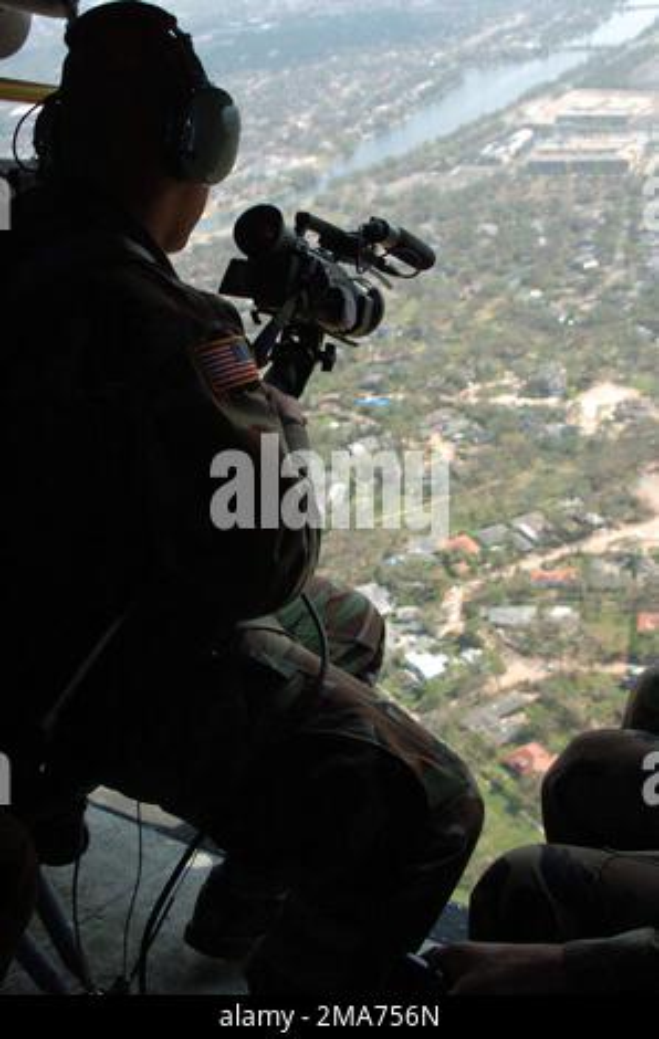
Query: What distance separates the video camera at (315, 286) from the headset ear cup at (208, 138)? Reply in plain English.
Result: The vector from the video camera at (315, 286) to the headset ear cup at (208, 138) has a length of 0.26 m.
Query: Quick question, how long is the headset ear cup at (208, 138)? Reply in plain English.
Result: Tip to tip, the headset ear cup at (208, 138) measures about 0.10 m.
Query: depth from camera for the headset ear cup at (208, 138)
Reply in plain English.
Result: The headset ear cup at (208, 138) sits 1.78 m from the camera.
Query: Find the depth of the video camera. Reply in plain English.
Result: The camera sees the video camera at a depth of 1.97 m.
